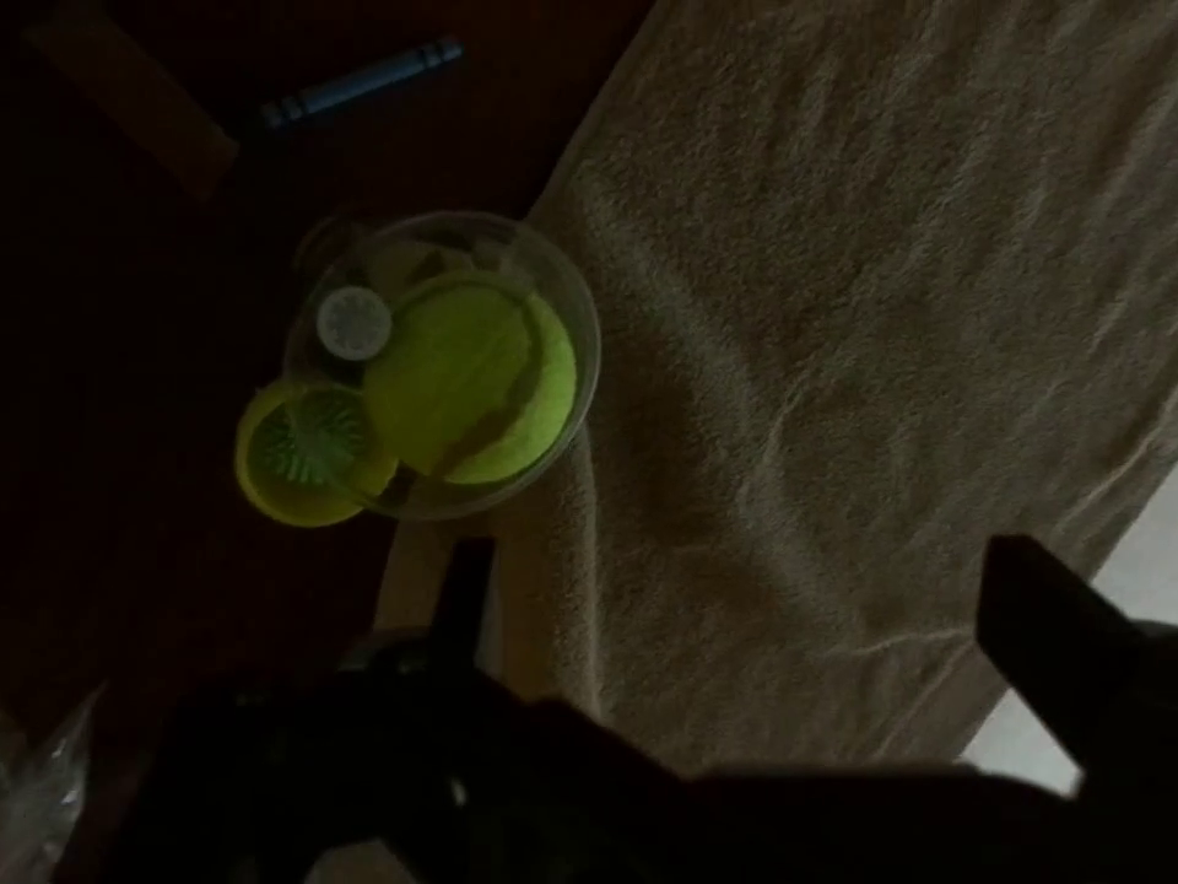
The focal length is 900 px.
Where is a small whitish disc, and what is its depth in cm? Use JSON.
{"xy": [354, 323], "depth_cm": 23.4}
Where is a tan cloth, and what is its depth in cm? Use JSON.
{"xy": [865, 307], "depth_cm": 46.1}
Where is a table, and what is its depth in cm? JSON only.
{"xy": [53, 355], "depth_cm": 31.6}
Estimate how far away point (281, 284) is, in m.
0.34
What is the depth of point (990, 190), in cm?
46.2
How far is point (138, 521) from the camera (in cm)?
35.6
